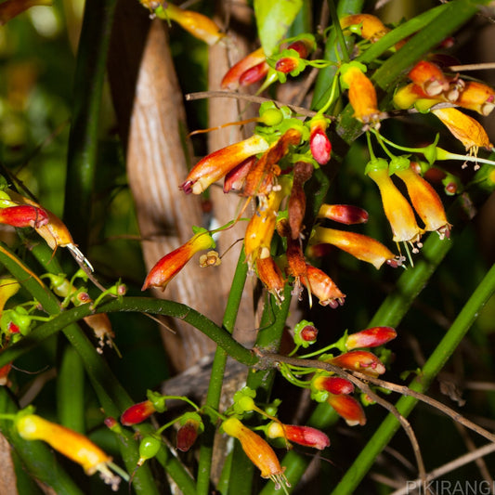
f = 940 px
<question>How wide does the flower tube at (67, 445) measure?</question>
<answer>0.5cm.</answer>
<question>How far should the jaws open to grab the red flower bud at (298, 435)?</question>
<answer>0.4cm.</answer>
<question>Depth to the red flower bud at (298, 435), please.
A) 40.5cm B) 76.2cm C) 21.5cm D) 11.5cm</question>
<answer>C</answer>
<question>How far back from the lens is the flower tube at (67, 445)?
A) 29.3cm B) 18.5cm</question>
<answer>B</answer>
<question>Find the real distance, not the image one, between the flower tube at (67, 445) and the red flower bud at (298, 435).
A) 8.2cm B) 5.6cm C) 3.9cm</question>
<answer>B</answer>
